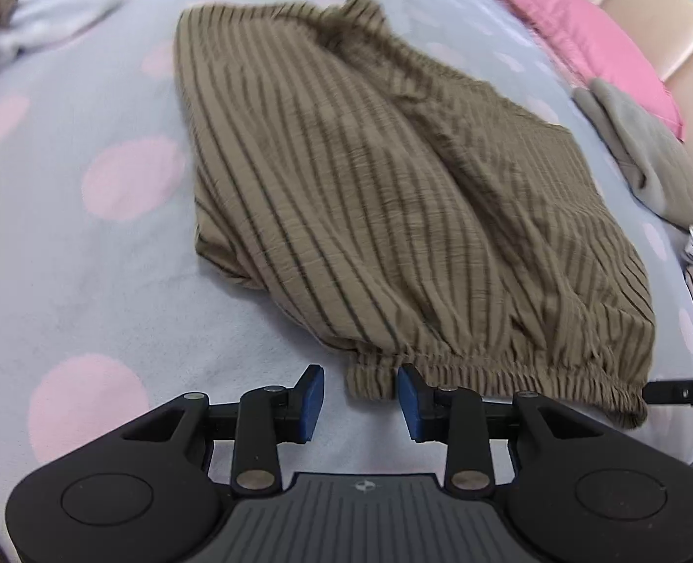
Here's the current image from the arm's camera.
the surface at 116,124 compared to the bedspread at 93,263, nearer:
bedspread at 93,263
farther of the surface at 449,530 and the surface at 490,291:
surface at 490,291
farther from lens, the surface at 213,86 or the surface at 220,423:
surface at 213,86
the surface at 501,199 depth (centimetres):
22.2
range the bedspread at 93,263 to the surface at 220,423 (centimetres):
14.8
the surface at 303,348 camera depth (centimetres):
19.0
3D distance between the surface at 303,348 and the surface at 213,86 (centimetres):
19.3
